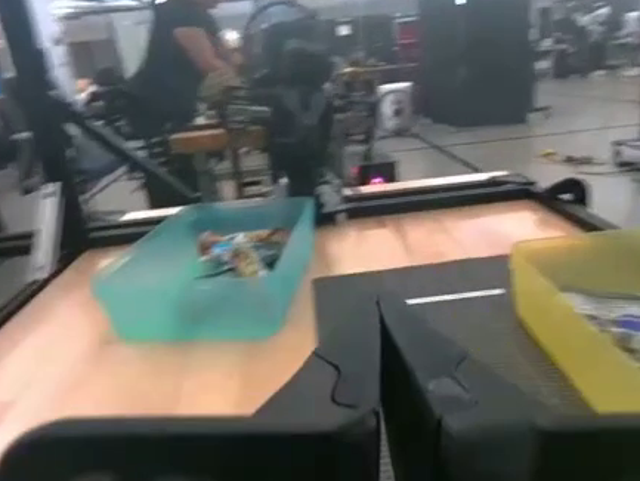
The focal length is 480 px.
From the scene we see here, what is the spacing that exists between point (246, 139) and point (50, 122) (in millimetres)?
317

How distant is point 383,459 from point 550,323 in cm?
17.0

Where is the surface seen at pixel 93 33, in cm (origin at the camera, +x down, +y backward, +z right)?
(-149.3, -345.1, -163.0)

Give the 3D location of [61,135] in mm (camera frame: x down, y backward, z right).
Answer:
(-152, -699, -375)

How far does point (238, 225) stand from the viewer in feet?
2.29

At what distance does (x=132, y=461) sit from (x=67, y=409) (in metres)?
0.42

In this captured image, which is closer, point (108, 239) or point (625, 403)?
point (625, 403)

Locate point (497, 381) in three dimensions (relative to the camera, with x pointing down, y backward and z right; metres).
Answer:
(0.019, -0.063, 0.024)

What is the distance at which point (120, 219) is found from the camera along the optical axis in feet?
2.70

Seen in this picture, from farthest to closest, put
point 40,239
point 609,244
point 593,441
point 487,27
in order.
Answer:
point 487,27, point 40,239, point 609,244, point 593,441

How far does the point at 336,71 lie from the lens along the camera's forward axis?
611 mm

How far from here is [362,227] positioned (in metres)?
0.72

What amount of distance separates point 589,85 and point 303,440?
596.2cm

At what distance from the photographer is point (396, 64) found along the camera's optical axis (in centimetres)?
536.6

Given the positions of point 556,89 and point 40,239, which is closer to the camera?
point 40,239

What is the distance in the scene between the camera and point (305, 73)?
0.59 meters

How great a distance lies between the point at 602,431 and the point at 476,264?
0.55 m

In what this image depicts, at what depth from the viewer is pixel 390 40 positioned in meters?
5.28

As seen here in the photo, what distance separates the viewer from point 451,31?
515.3 centimetres

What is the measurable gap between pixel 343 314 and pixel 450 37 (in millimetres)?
5426

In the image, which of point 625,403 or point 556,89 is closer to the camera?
point 625,403

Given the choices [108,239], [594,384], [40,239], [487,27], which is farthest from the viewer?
[487,27]

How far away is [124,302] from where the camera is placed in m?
0.47
